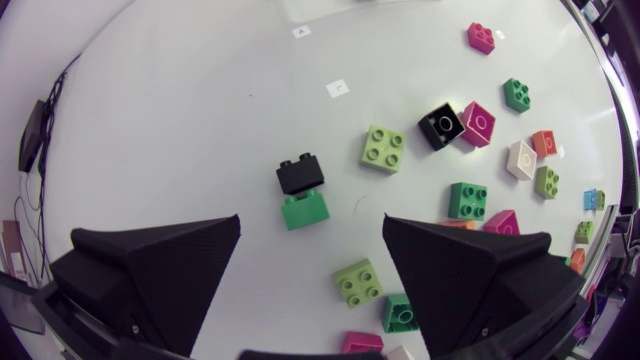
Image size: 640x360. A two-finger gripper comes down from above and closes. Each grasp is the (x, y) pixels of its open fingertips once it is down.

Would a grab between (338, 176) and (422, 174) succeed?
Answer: No

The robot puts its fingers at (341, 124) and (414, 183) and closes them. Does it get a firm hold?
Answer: Yes

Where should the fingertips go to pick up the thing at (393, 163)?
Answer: [[351, 142], [409, 160]]

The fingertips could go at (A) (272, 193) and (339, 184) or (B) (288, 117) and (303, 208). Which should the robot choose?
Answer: A

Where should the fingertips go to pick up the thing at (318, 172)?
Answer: [[272, 195], [338, 186]]

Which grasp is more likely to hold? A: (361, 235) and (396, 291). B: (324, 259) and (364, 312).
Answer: B

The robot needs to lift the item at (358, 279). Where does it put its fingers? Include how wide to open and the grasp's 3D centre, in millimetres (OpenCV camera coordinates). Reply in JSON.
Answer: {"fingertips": [[329, 294], [386, 267]], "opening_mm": 54, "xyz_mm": [40, 100, 170]}

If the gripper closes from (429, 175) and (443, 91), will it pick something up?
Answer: Yes

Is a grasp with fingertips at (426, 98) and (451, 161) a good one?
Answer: Yes

